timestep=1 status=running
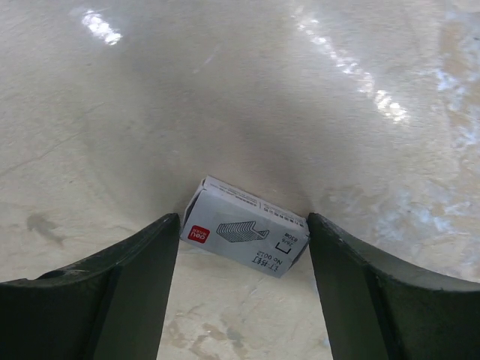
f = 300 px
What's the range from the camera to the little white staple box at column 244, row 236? ~13.7 centimetres
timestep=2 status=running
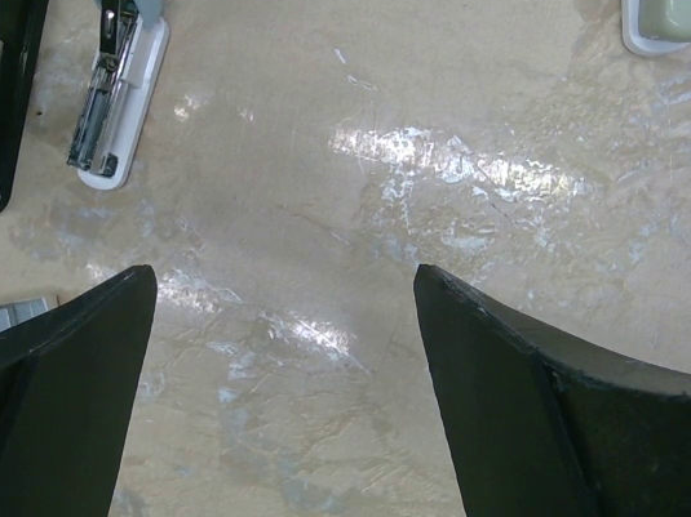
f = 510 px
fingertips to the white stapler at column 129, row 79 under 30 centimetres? yes
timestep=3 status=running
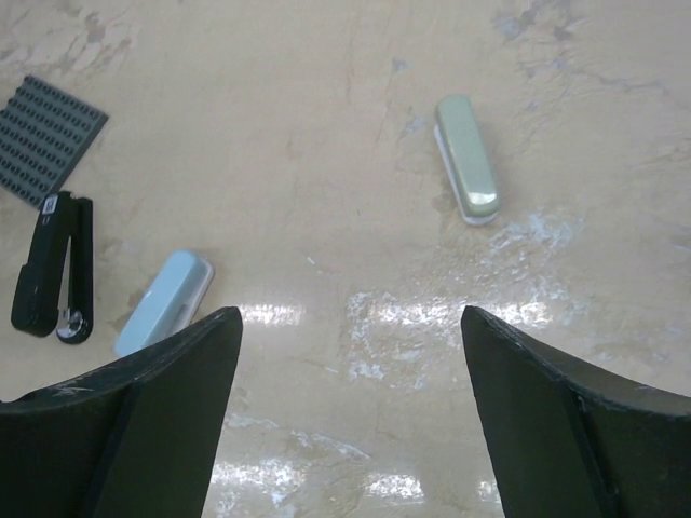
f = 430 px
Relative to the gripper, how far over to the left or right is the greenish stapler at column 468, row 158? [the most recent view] right: 9.2 centimetres
